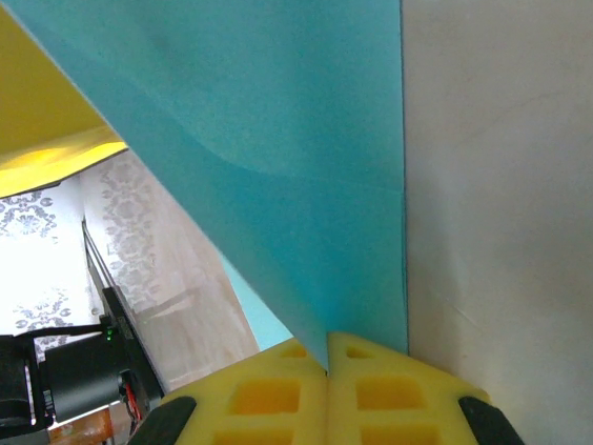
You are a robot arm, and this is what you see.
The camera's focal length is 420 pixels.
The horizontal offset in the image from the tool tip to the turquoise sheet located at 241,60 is 1.5 cm to the left.
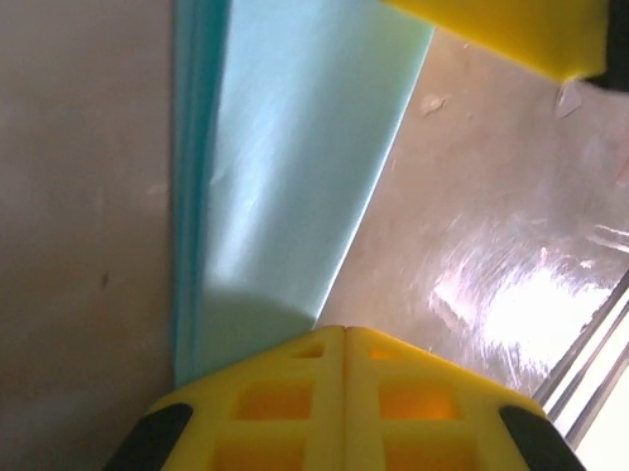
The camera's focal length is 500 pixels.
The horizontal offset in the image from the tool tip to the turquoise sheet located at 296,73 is 0.8 cm to the left.
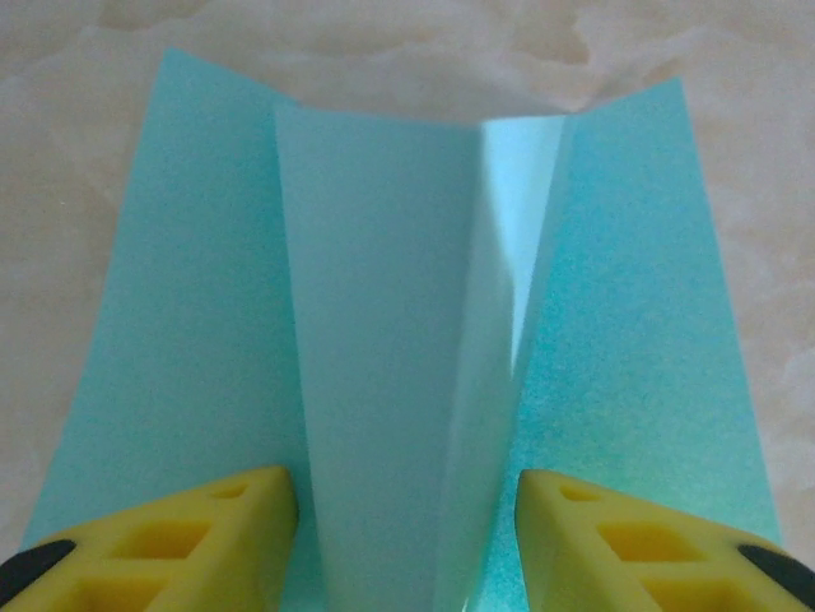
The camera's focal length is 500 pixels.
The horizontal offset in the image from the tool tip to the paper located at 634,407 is 4.5 cm to the right.
